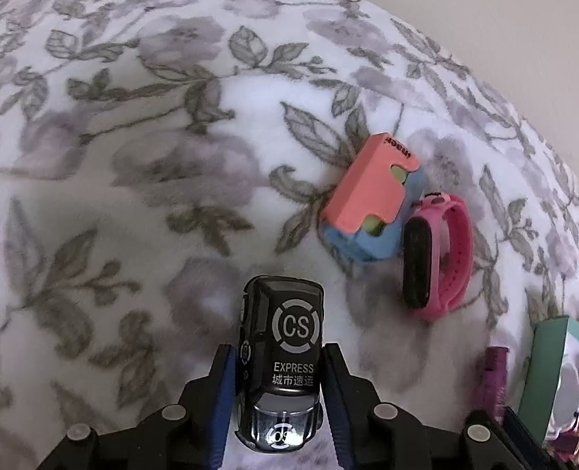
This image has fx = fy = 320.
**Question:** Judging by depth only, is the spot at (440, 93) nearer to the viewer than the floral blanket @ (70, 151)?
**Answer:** nope

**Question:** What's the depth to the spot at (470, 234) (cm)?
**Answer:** Roughly 16 centimeters from the viewpoint.

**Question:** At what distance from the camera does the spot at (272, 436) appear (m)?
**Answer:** 0.10 meters, roughly.

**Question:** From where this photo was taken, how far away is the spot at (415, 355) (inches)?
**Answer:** 6 inches.

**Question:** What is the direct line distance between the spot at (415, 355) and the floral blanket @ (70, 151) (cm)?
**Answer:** Best guess: 22 centimeters.

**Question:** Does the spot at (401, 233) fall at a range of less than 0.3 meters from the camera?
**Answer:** yep

